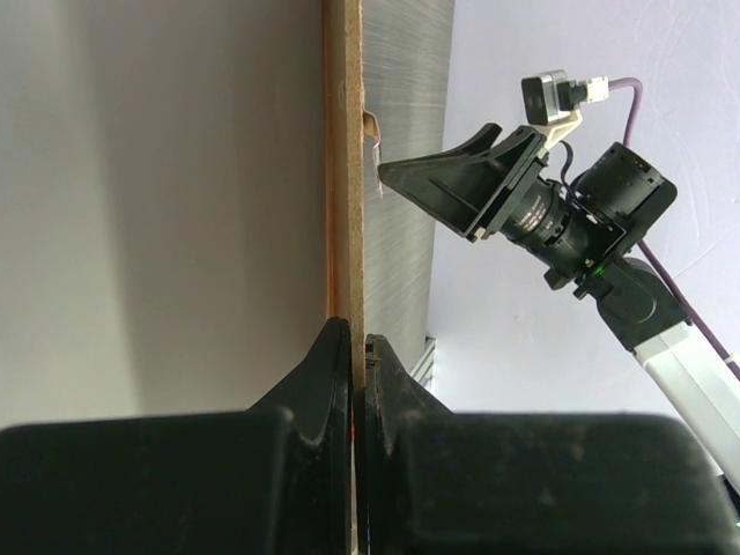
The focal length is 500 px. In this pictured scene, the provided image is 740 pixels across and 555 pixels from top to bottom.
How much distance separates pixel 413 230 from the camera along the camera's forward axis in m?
0.651

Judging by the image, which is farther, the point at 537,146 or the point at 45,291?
the point at 537,146

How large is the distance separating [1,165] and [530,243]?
0.377 metres

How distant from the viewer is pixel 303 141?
1.183ft

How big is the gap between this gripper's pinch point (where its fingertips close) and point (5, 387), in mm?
143

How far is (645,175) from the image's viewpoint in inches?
16.18

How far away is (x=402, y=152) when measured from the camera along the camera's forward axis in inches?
22.08

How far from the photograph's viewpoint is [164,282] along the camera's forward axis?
0.839 ft

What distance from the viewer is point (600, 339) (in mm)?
763

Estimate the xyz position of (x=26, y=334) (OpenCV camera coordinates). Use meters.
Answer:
(-0.133, 0.022, 0.192)

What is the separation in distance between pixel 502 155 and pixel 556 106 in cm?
7.7

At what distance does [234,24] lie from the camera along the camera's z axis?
0.272 m

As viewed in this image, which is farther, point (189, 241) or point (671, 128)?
point (671, 128)

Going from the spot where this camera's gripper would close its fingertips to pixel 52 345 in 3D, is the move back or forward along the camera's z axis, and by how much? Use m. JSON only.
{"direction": "forward", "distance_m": 0.053}

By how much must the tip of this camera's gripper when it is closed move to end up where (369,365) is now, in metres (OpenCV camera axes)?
(0.002, 0.001, -0.040)

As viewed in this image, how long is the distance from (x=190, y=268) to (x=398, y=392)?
208 millimetres

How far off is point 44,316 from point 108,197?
0.056m

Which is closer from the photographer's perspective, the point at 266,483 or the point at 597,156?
the point at 266,483

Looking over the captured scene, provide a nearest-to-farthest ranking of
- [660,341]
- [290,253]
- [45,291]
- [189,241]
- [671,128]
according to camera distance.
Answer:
1. [45,291]
2. [189,241]
3. [290,253]
4. [660,341]
5. [671,128]

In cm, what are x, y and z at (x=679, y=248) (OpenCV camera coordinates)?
(42.8, -4.1, 68.3)

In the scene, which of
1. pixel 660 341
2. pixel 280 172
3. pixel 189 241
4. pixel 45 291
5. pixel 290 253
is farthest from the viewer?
pixel 660 341

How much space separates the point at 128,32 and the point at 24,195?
3.29 inches

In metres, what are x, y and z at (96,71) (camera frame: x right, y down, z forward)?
(-0.111, -0.083, 0.201)

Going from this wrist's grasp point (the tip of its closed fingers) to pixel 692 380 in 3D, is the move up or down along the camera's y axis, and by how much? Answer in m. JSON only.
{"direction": "down", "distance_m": 0.070}

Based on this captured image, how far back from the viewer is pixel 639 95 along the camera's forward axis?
2.068ft

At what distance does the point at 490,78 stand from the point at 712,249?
38.3 centimetres

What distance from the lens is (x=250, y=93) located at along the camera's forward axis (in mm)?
295
